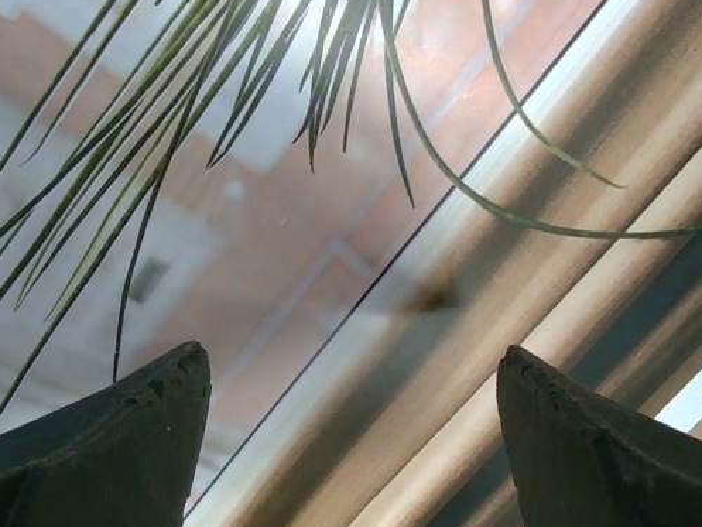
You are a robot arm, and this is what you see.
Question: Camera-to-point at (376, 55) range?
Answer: Approx. 13.2 cm

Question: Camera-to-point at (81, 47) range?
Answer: Approx. 11.8 cm

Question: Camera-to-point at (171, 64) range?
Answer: Approx. 12.3 cm

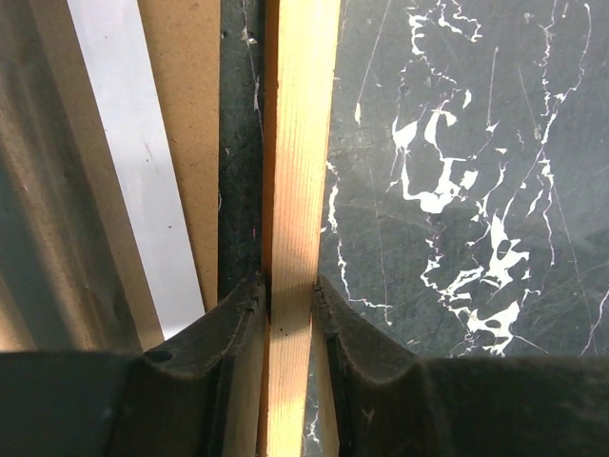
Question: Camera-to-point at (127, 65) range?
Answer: Approx. 10.7 cm

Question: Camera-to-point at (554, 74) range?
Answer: Approx. 14.5 cm

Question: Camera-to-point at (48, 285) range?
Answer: Approx. 13.0 cm

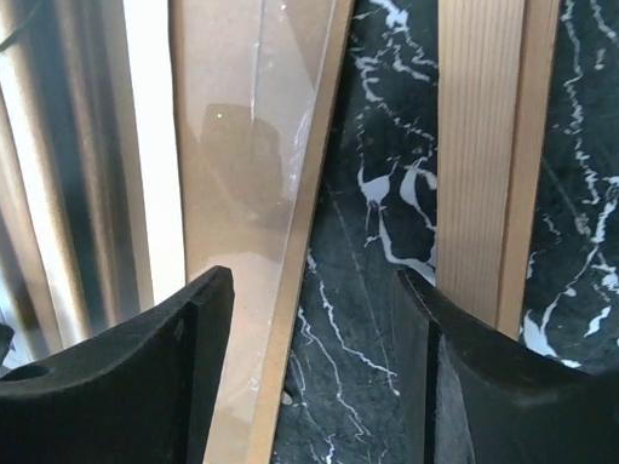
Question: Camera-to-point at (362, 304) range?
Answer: Approx. 17.4 cm

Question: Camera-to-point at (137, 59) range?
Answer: Approx. 15.4 cm

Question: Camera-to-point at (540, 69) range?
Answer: Approx. 10.8 cm

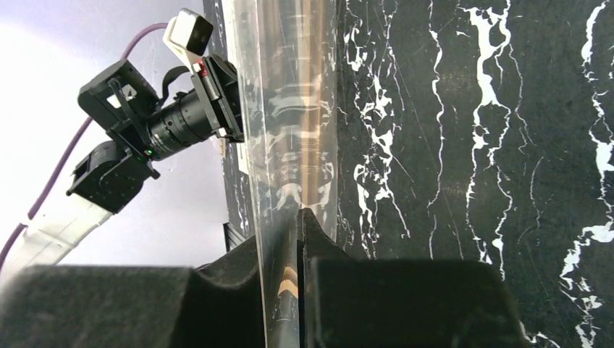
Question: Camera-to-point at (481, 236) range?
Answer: Approx. 21.9 cm

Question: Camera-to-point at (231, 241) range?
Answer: Approx. 88.2 cm

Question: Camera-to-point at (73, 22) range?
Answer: Approx. 66.7 cm

